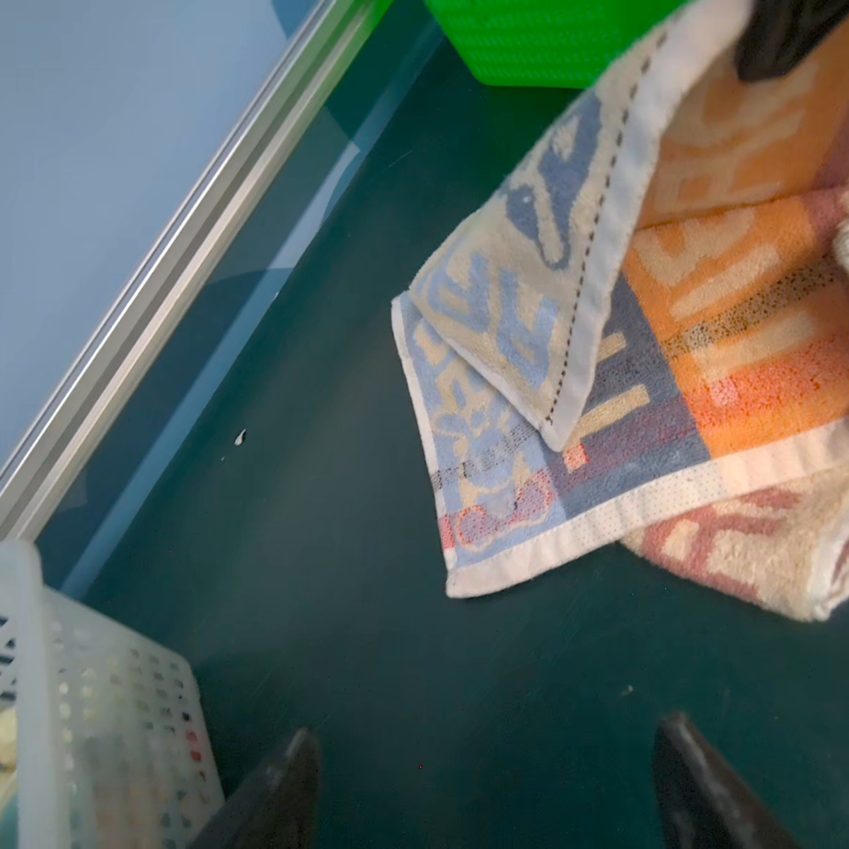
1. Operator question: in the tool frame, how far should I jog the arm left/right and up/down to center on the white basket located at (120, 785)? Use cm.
14 centimetres left, then 10 centimetres down
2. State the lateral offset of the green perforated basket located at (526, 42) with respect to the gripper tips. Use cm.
3 centimetres right
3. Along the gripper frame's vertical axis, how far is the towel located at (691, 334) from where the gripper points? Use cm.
4 centimetres up
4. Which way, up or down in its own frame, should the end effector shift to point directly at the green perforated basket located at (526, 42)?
up
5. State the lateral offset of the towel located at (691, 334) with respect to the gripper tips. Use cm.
9 centimetres right
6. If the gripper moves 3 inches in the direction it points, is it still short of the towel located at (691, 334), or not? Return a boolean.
true
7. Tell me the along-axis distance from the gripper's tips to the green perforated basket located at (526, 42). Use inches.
12 inches
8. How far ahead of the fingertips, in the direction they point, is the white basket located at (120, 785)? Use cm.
5 centimetres
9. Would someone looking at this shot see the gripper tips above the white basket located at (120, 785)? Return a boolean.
true
